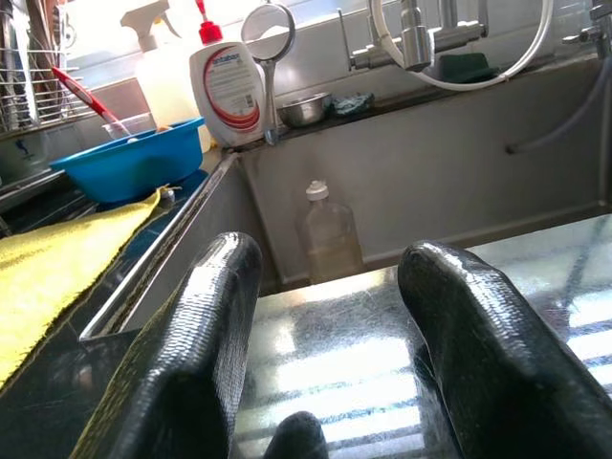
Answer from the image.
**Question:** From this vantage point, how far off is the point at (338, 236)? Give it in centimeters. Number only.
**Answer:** 55.3

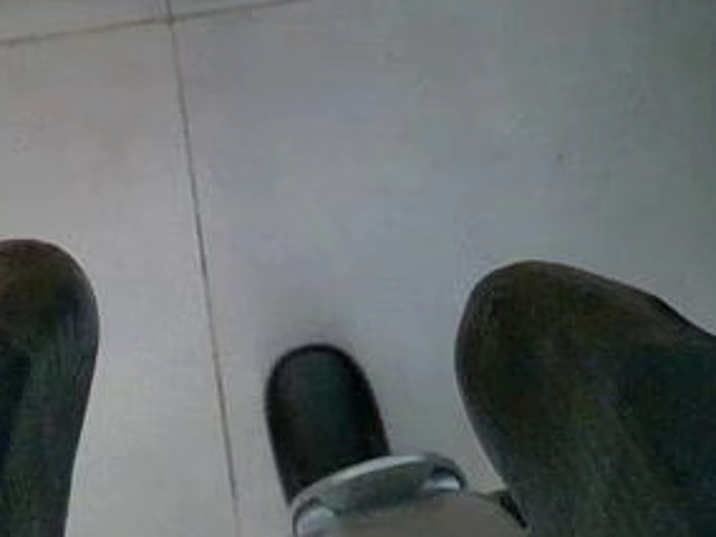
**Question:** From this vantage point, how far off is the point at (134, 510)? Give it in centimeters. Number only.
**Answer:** 65.4

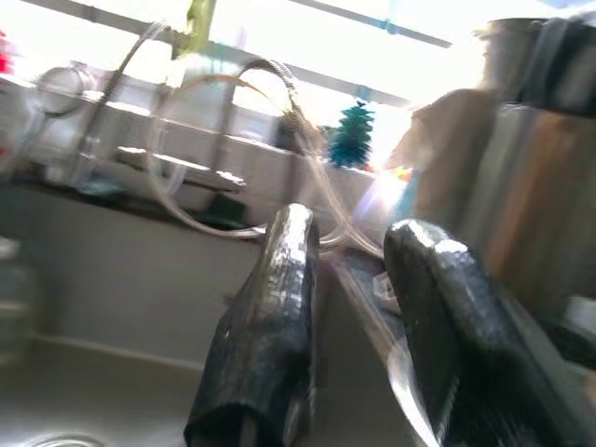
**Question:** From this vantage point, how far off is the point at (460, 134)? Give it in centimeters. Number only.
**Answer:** 46.3

